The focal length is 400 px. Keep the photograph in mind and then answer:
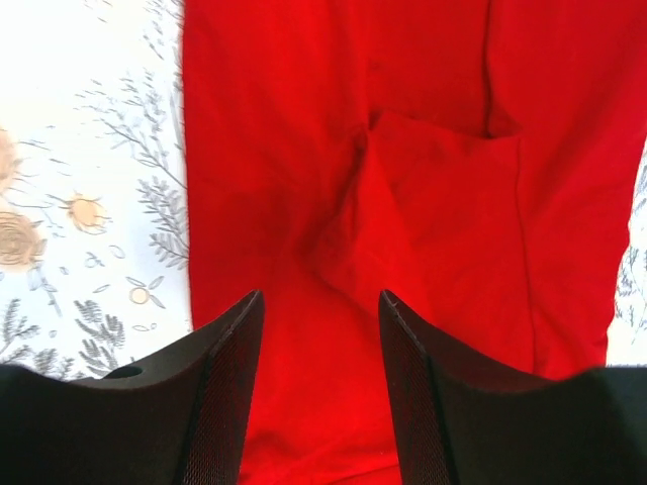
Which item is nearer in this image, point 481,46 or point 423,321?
point 423,321

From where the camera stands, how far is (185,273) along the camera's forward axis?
20.6 centimetres

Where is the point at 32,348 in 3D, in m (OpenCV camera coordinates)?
(-0.152, 0.053, 0.204)

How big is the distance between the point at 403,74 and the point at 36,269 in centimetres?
20.3

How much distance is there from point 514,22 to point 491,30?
12mm

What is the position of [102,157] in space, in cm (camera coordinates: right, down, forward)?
(-10.3, -4.2, 18.4)

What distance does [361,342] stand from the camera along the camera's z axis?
8.61 inches

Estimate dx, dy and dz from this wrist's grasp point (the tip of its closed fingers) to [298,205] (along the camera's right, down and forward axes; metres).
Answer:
(-0.011, -0.039, 0.045)

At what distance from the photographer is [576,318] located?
0.238 metres

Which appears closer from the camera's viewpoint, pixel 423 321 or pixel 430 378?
pixel 430 378

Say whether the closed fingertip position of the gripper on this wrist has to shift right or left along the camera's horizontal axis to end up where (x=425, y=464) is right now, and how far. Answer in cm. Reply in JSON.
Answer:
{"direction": "right", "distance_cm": 2.2}

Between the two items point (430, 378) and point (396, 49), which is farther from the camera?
point (396, 49)

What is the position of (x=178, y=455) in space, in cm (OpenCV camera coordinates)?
(-2.4, 3.4, 6.4)

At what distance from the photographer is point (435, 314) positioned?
0.743ft

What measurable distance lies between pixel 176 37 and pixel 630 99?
0.748 feet

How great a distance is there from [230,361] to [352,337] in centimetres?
12.9

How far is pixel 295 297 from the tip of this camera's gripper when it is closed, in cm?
6.1

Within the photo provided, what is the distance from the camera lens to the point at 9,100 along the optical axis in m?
0.172

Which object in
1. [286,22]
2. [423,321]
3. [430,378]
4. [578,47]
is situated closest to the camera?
[430,378]

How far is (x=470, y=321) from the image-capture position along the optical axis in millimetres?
230

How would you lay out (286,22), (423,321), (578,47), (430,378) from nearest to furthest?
(430,378)
(423,321)
(286,22)
(578,47)

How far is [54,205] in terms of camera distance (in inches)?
7.35

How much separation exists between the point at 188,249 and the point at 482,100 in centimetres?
16.5

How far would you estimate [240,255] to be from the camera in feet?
0.652

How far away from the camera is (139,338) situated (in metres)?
0.212

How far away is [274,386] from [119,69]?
0.176 meters

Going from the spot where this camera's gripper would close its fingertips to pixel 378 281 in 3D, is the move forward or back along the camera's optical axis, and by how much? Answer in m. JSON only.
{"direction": "forward", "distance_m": 0.047}
